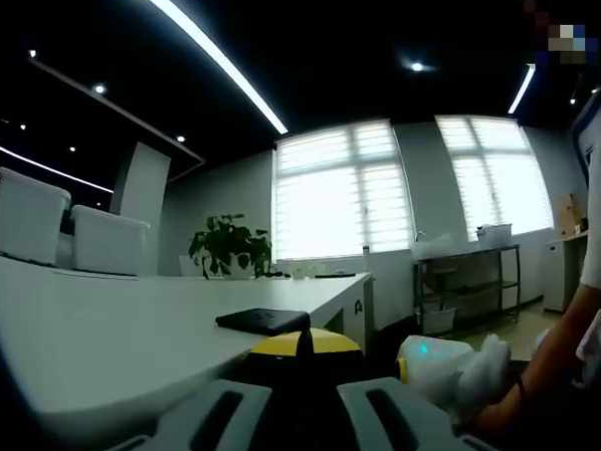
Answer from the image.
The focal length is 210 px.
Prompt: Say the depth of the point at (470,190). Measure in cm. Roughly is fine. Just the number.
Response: 191

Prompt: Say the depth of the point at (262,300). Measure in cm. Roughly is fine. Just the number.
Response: 25

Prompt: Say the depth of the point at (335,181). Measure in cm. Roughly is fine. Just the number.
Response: 260

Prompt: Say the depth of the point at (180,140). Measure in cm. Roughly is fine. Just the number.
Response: 276

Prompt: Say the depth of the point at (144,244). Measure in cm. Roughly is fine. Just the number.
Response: 76

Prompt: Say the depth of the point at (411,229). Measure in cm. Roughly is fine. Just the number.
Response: 213

